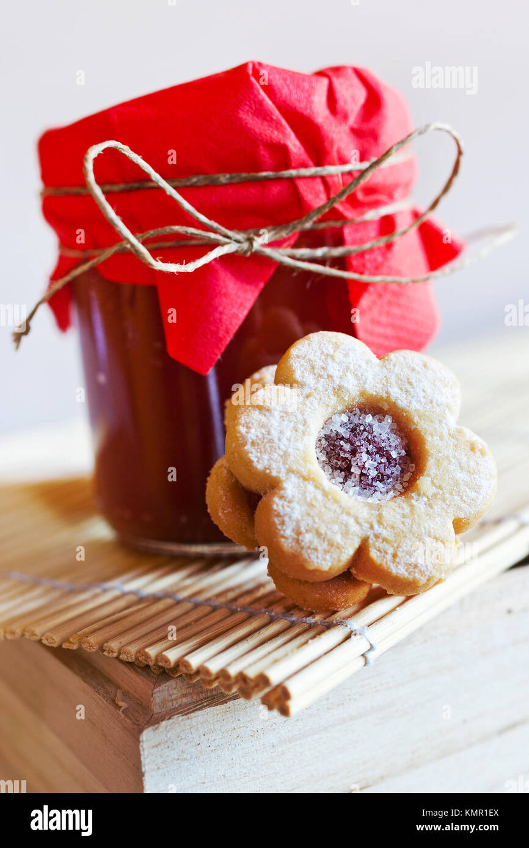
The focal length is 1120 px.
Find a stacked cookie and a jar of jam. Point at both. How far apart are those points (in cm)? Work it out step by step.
Stacked cookie: at (349, 472), depth ≈ 23.9 cm
Jar of jam: at (176, 398), depth ≈ 27.9 cm
Offset in the image plane ≈ 4.3 cm
Depth offset = 27.9 - 23.9 = 4.0 cm
Straight-line distance = sqrt(offset in the image plane^2 + depth offset^2) = sqrt(4.3^2 + 4.0^2) = 5.9 cm
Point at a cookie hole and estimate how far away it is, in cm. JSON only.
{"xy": [369, 451], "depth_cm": 23.8}
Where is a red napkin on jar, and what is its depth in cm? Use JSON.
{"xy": [250, 143], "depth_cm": 24.8}
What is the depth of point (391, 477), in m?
0.24
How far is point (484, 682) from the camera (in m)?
0.28
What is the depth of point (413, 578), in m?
0.23
